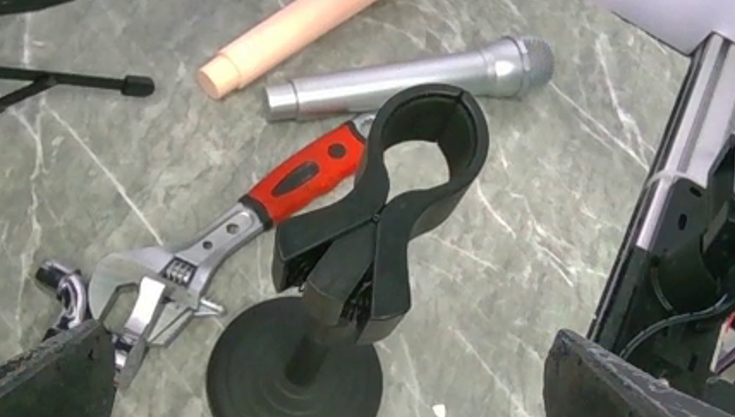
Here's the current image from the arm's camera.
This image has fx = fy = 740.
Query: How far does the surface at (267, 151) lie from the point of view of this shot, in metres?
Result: 0.541 m
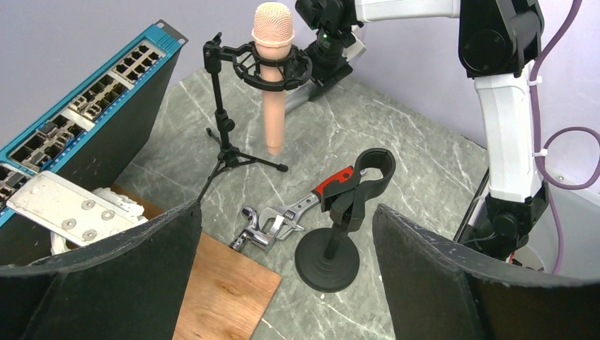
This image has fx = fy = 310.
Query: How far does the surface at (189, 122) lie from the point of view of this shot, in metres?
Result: 0.676 m
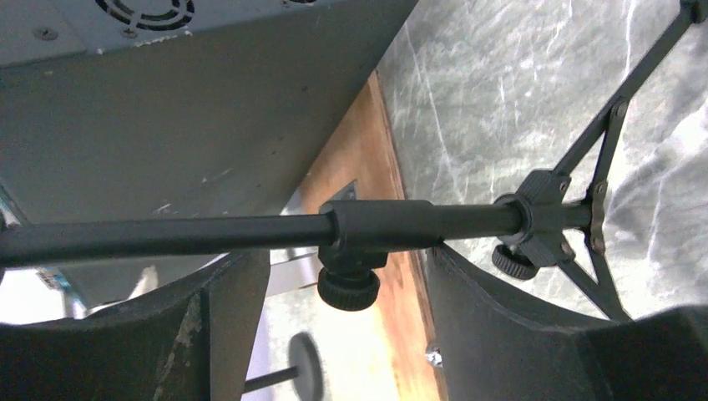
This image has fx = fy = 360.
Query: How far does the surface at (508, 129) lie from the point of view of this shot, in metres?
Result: 0.242 m
